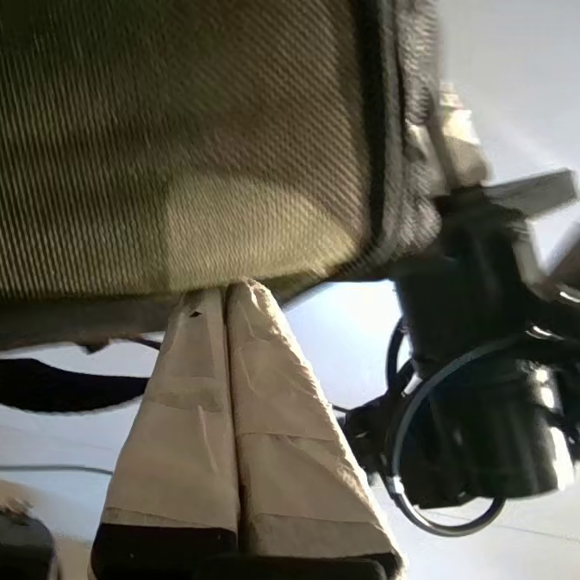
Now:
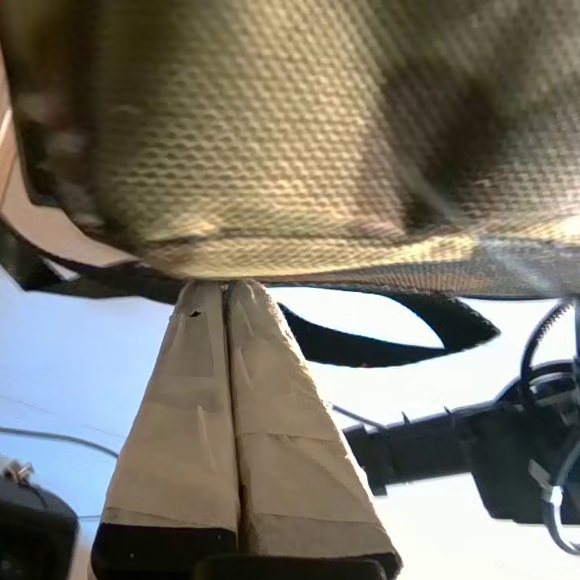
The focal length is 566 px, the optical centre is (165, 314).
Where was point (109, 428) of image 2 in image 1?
hidden
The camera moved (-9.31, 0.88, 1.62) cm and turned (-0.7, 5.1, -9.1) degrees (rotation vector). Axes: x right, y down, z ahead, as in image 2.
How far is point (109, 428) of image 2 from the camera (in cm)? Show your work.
In image 1: hidden, so can't triangulate
Estimated depth ~ 103.6 cm
